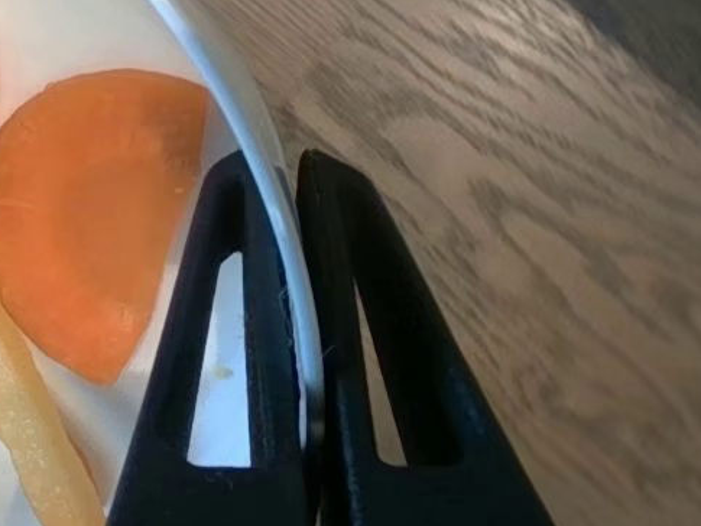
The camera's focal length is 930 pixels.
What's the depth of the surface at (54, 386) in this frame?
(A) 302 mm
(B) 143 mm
(B)
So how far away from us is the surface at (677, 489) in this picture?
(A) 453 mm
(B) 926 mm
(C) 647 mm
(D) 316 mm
(C)
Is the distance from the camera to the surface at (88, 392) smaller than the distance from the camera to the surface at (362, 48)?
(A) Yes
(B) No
(A)
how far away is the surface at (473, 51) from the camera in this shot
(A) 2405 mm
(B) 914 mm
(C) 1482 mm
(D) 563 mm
(D)
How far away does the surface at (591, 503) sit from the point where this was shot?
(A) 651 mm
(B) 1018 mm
(A)
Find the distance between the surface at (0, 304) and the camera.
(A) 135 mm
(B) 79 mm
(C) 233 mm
(A)
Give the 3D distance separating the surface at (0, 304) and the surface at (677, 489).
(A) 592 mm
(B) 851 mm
(A)
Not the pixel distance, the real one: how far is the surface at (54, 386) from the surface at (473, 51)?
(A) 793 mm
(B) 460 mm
(B)
